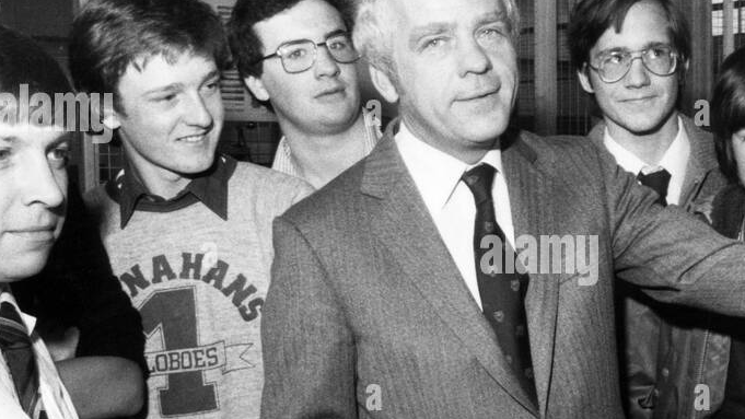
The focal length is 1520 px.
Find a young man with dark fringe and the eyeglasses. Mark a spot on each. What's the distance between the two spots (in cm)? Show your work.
Young man with dark fringe: pixel (184, 265), depth ≈ 209.7 cm
Eyeglasses: pixel (310, 54), depth ≈ 237.3 cm
Gap in the image plane ≈ 36.2 cm
Depth gap = 237.3 - 209.7 = 27.6 cm
Total distance = sqrt(gap in the image plane^2 + depth gap^2) = sqrt(36.2^2 + 27.6^2) = 45.5 cm
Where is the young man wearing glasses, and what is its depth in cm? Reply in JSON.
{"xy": [647, 147], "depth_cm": 256.6}
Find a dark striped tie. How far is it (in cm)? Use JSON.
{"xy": [498, 280], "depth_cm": 185.6}
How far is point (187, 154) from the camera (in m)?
2.10
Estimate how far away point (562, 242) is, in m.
1.89
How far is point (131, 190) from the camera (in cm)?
213.3
